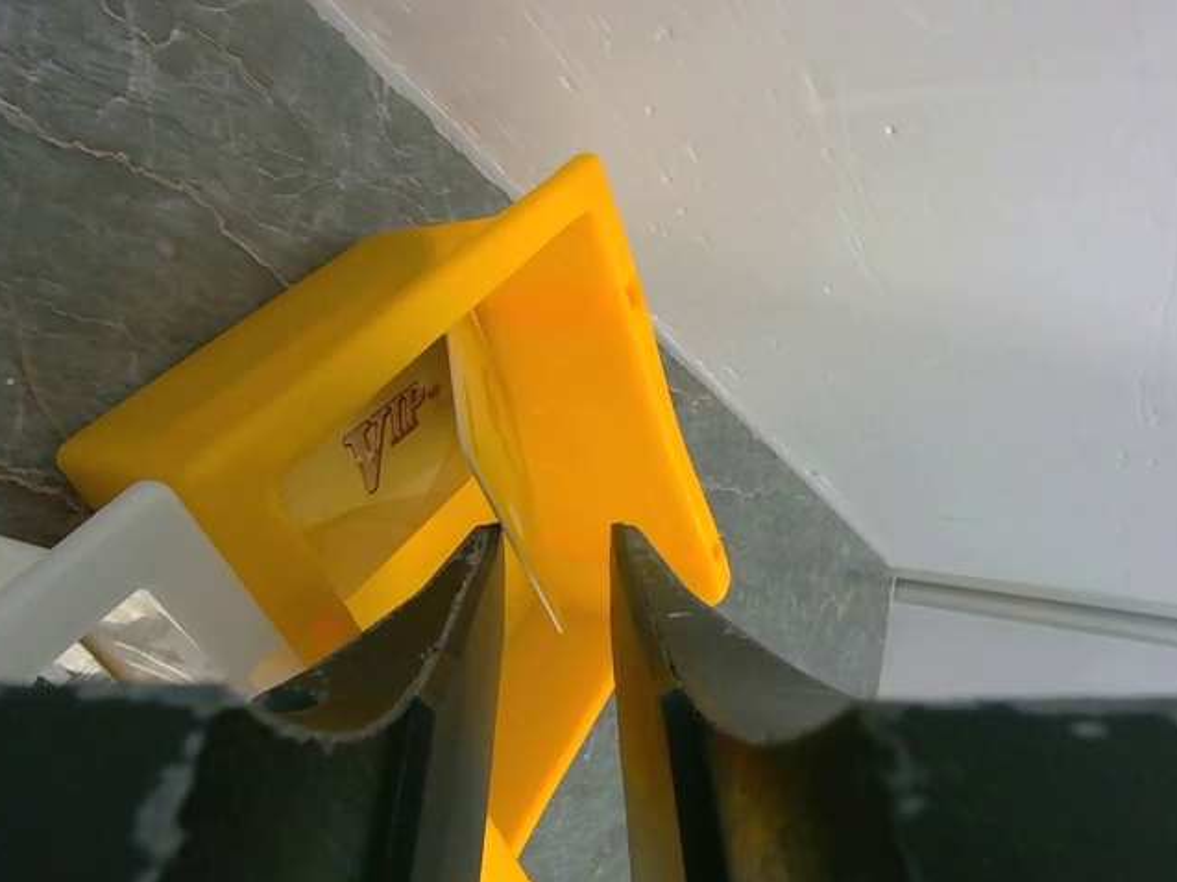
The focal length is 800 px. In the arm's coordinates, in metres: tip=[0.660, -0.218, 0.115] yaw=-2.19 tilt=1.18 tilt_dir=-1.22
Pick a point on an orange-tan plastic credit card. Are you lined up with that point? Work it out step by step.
Orange-tan plastic credit card: pixel (390, 463)
Going straight down, the gripper lands at: (261, 516)
Gap right in the picture ≈ 0.021 m
Gap up in the picture ≈ 0.014 m
Picture right, in the arm's axes = (cos(yaw), sin(yaw)) = (cos(-2.19), sin(-2.19)) = (-0.580, -0.814)
Picture up, in the arm's axes = (-sin(yaw), cos(yaw)) = (0.814, -0.580)
Move = gap right * picture right + gap up * picture up = 0.021 * (-0.580, -0.814) + 0.014 * (0.814, -0.580) = (-0.001, -0.025) m
Goal = tip + move = (0.660, -0.218) + (-0.001, -0.025) = (0.659, -0.243) m
Distance to move = sqrt((-0.001)^2 + (-0.025)^2) = 0.025 m
Lined up (within 0.02 m)? 0.025 >= 0.02, so no
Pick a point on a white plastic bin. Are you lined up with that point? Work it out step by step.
White plastic bin: pixel (122, 555)
Going straight down, the gripper lands at: (261, 516)
Gap right in the picture ≈ -0.070 m
Gap up in the picture ≈ 0.005 m (measured parallel to the ground, though from here the point appears below the landing spot)
Picture right, in the arm's axes = (cos(yaw), sin(yaw)) = (cos(-2.19), sin(-2.19)) = (-0.580, -0.814)
Picture up, in the arm's axes = (-sin(yaw), cos(yaw)) = (0.814, -0.580)
Move = gap right * picture right + gap up * picture up = -0.070 * (-0.580, -0.814) + 0.005 * (0.814, -0.580) = (0.045, 0.054) m
Goal = tip + move = (0.660, -0.218) + (0.045, 0.054) = (0.705, -0.164) m
Distance to move = sqrt(0.045^2 + 0.054^2) = 0.070 m
Lined up (within 0.02 m)? 0.070 >= 0.02, so no
